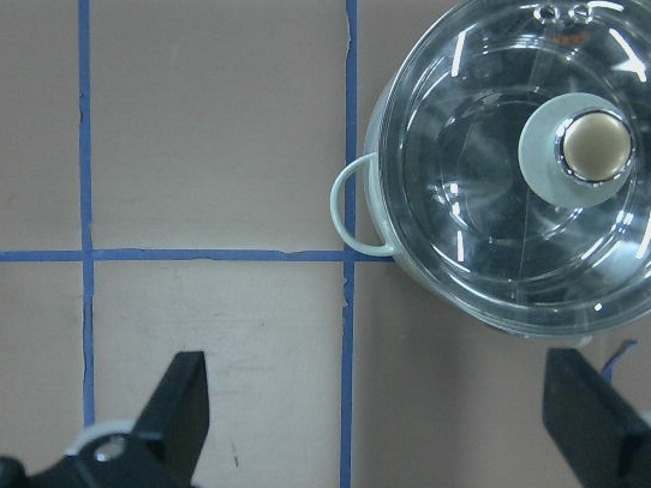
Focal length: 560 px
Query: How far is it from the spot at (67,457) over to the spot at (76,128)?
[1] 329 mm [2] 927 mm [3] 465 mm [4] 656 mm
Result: 3
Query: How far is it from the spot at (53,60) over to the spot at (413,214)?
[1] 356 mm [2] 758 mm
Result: 1
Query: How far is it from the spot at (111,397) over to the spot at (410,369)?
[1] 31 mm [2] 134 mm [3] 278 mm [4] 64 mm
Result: 3
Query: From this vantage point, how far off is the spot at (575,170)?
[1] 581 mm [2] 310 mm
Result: 2
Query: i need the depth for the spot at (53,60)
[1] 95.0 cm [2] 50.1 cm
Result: 2
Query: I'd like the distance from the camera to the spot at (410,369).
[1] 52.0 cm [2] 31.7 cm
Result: 1
